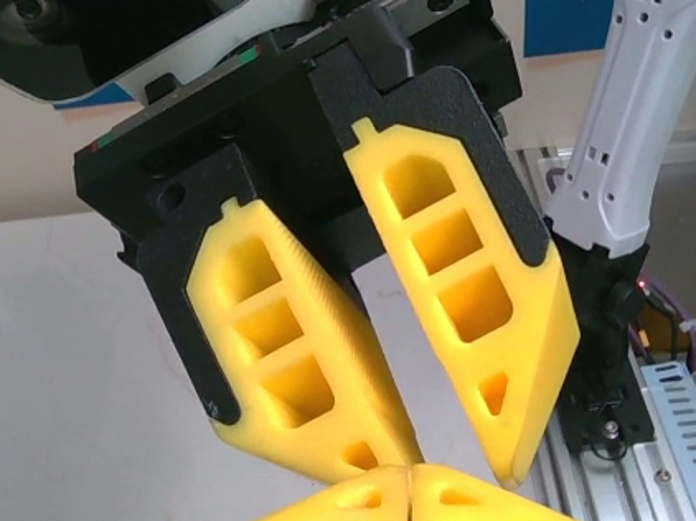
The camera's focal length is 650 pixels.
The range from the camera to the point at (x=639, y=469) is 48 cm.
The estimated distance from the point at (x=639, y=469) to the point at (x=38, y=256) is 68 cm.
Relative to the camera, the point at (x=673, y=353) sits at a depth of 55 cm.
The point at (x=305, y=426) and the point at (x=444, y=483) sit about 3 cm from each other.
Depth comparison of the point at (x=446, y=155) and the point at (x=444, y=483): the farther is the point at (x=446, y=155).
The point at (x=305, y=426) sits 11 cm from the camera.
